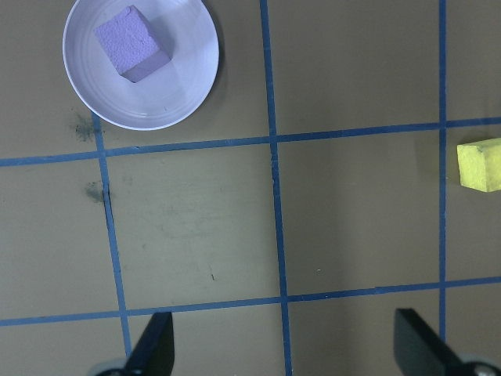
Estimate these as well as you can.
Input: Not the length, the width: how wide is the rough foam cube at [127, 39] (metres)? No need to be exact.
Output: 0.06 metres
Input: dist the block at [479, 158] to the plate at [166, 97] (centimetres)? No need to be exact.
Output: 42 centimetres
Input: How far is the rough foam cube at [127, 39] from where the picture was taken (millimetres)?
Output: 417 millimetres
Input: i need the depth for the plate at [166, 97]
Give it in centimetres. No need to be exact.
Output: 49 centimetres
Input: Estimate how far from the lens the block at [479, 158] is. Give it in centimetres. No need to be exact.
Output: 47 centimetres
